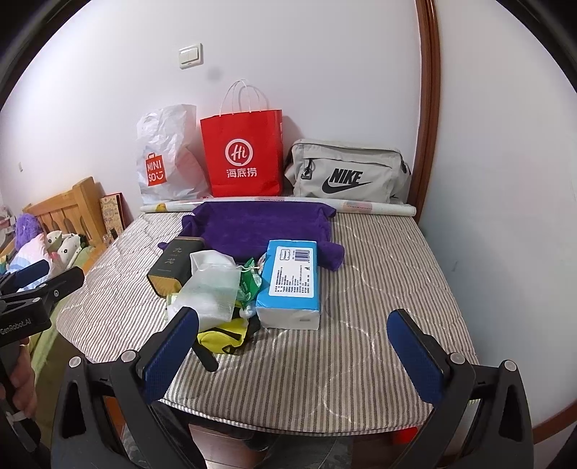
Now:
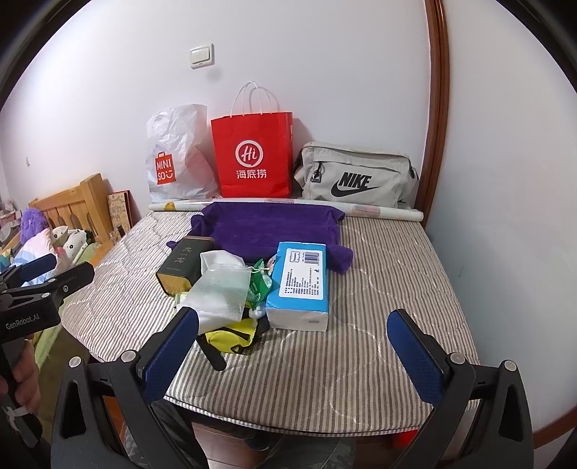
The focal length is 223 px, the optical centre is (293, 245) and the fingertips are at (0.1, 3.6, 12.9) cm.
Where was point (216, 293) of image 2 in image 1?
[206, 293]
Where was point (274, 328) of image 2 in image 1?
[265, 327]
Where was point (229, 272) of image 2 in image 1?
[219, 272]
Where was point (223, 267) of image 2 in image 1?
[212, 267]
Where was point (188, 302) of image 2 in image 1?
[179, 303]
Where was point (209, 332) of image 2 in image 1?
[200, 333]
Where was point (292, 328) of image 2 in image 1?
[284, 327]
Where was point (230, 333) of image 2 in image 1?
[221, 333]
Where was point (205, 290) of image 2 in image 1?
[195, 291]
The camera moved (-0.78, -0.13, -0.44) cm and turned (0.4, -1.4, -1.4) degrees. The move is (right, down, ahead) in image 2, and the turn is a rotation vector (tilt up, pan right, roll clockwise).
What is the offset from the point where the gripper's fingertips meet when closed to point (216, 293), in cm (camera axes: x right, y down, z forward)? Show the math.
Match in image 1: (206, 293)
Lens distortion: small
Without the rotation = (206, 293) rotated by (-0.4, 1.4, 1.4) degrees = (211, 292)
Shift in x = 211 - 216 = -5 px, too small to triangulate
Depth by eye ≈ 30.9 cm
Right of the camera ≈ -11.3 cm
Down from the camera ≈ 7.0 cm
Offset = (right, down, depth) - fingertips = (-11.3, 7.0, 30.9) - (0.1, 3.6, 12.9) = (-11.4, 3.4, 18.0) cm
Between the fingers? no
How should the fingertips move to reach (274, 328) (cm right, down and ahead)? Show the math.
Match in image 1: (265, 327)
Lens distortion: small
Without the rotation = (265, 327) rotated by (-0.4, 1.4, 1.4) degrees = (268, 328)
Shift in x = 268 - 274 = -6 px, too small to triangulate
Depth by eye ≈ 33.2 cm
Right of the camera ≈ -3.0 cm
Down from the camera ≈ 13.0 cm
Offset = (right, down, depth) - fingertips = (-3.0, 13.0, 33.2) - (0.1, 3.6, 12.9) = (-3.1, 9.4, 20.3) cm
Between the fingers? no
